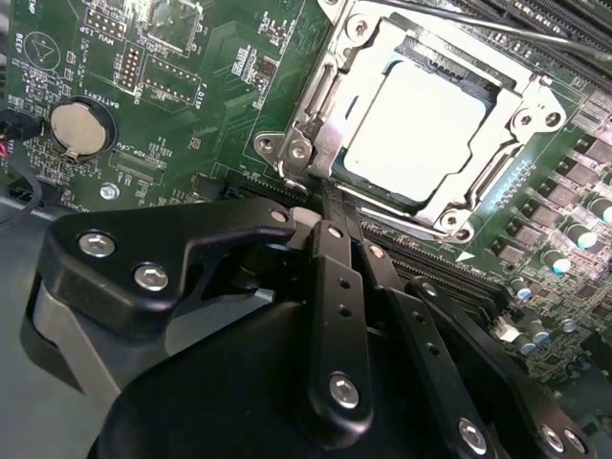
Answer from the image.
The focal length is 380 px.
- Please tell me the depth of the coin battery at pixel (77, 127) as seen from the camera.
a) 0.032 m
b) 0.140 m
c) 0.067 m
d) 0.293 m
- b
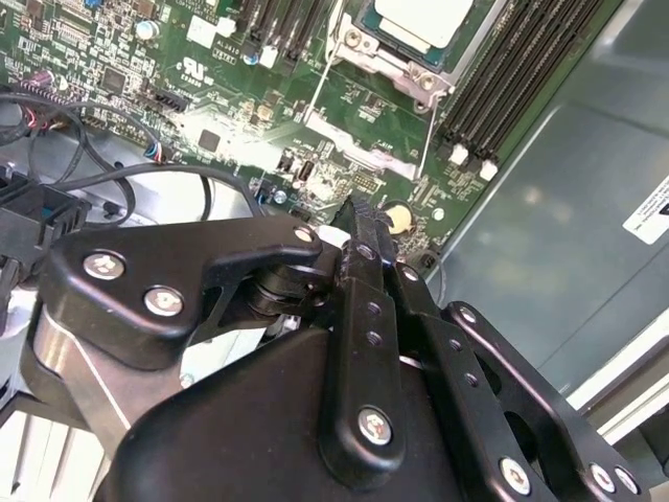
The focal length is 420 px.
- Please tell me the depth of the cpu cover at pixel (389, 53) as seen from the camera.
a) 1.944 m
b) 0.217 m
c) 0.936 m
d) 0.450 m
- b
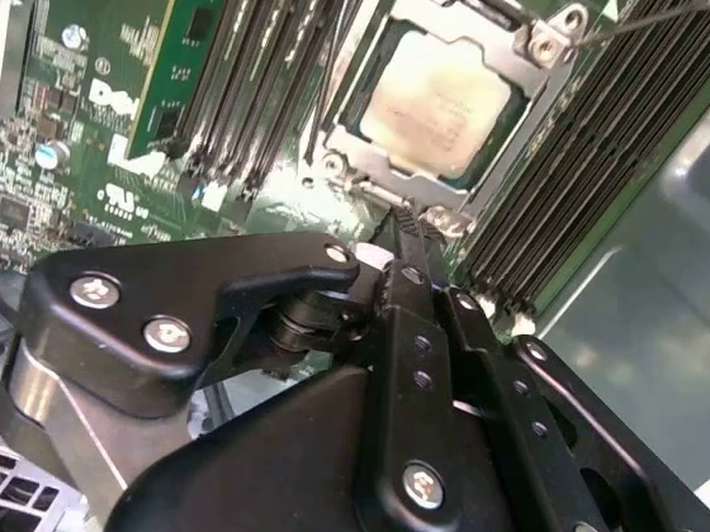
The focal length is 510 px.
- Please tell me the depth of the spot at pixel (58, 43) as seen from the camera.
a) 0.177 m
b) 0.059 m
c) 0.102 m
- a
